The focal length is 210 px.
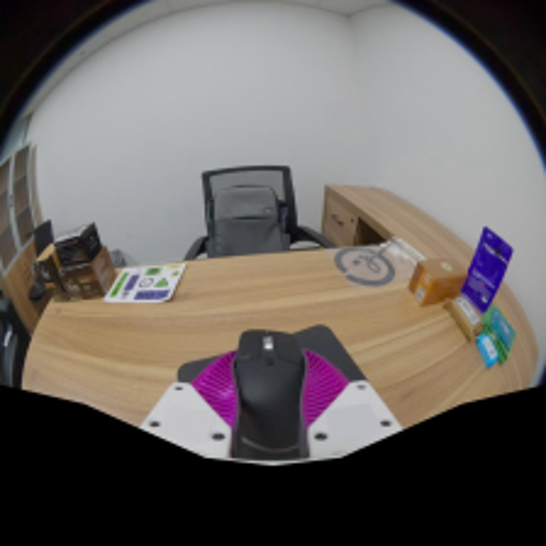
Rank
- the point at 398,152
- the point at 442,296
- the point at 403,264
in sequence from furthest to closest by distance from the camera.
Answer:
the point at 398,152
the point at 403,264
the point at 442,296

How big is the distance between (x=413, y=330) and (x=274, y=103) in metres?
1.54

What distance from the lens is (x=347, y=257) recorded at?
532 millimetres

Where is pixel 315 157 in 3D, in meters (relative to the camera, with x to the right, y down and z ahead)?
(0.314, -0.853, 1.402)

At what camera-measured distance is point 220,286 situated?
0.44 metres

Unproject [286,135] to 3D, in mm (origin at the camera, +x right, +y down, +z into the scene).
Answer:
(92, -971, 1288)

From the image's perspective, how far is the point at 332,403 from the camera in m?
0.08

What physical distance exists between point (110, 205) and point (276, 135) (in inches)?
56.77

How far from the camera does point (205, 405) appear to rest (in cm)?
8.1

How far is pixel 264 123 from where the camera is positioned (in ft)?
4.01

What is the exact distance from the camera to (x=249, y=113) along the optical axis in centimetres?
116.3

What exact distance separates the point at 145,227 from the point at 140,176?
1.425ft

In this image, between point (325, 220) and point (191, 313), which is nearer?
point (191, 313)

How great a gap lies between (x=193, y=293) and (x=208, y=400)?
35.8 cm

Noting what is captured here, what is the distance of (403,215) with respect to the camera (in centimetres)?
84.4

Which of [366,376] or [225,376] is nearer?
[225,376]

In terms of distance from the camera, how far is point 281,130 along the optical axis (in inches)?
49.82

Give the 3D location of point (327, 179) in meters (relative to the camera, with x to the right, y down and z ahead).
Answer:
(0.422, -0.720, 1.507)

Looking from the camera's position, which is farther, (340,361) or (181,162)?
(181,162)

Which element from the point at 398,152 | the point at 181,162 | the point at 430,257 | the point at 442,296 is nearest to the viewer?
the point at 442,296

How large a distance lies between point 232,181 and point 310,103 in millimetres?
950

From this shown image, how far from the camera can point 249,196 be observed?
838 mm

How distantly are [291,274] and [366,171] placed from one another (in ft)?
4.91
